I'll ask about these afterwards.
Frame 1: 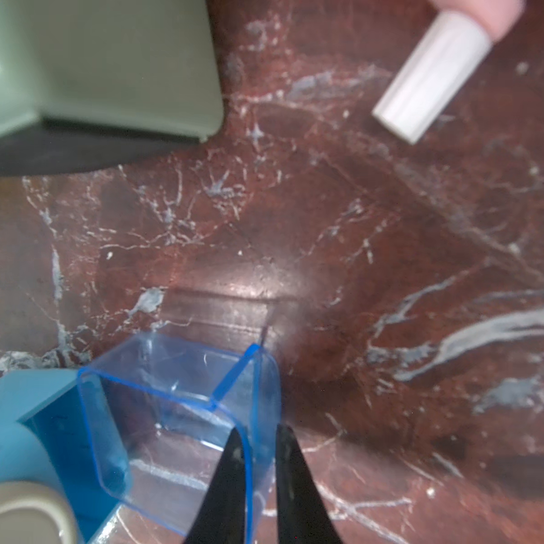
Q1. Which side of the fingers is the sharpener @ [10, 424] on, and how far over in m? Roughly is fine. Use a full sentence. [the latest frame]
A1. The left/right gap between the gripper fingers and the sharpener @ [10, 424] measures 0.08 meters to the left.

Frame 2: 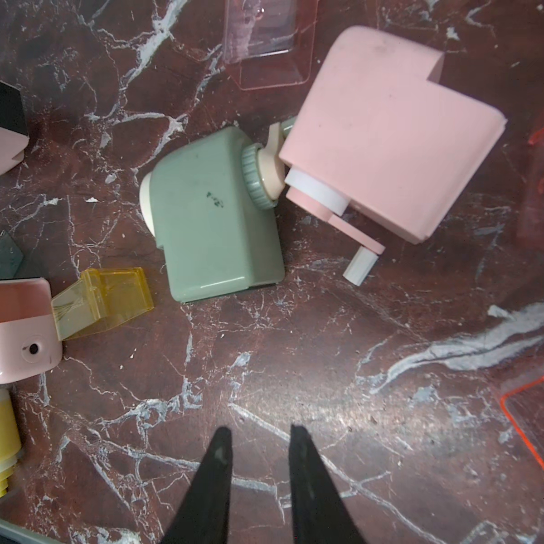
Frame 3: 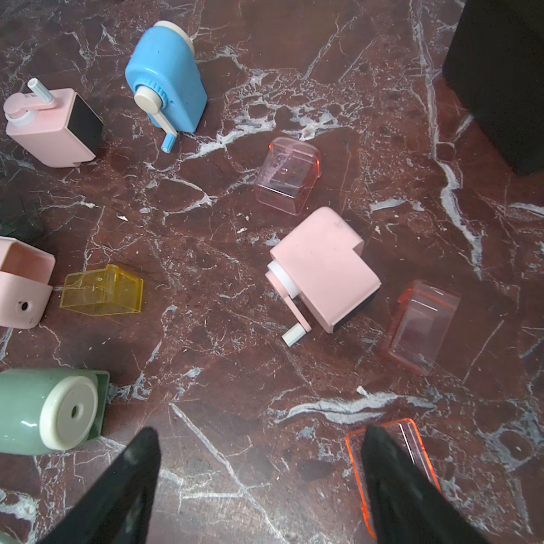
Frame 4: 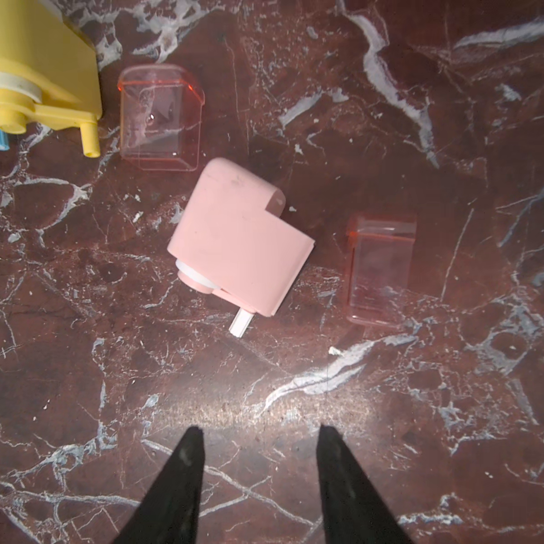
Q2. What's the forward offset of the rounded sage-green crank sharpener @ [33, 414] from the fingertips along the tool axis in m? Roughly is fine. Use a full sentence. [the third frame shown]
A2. Looking down the gripper's axis, the fingertips are behind the rounded sage-green crank sharpener @ [33, 414] by 0.09 meters.

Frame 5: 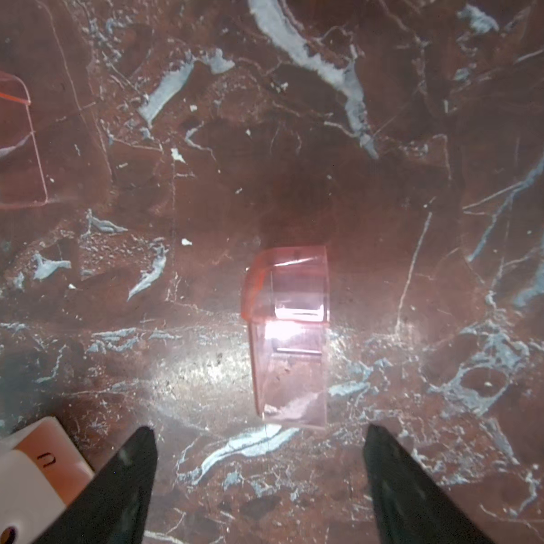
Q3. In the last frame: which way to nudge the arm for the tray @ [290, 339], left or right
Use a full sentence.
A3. Relative to the gripper, the tray @ [290, 339] is on the right.

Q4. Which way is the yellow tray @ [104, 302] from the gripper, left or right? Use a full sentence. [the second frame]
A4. The side of the gripper that the yellow tray @ [104, 302] is on is the left.

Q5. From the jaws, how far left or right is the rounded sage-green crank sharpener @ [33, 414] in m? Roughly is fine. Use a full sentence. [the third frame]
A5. The off-center distance of the rounded sage-green crank sharpener @ [33, 414] from the gripper centerline is 0.16 meters to the left.

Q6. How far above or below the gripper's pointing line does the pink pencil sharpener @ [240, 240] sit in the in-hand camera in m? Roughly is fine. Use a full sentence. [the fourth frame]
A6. In gripper coordinates, the vertical delta from the gripper's pointing axis to the pink pencil sharpener @ [240, 240] is 0.02 meters up.

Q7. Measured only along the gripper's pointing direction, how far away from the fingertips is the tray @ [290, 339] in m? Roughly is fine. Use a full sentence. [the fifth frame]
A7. Projected onto the approach axis, the distance from the fingertips to the tray @ [290, 339] comes to 0.07 meters.

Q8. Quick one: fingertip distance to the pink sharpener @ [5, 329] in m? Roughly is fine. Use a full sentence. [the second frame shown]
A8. The pink sharpener @ [5, 329] sits 0.25 meters from the gripper's fingertips.

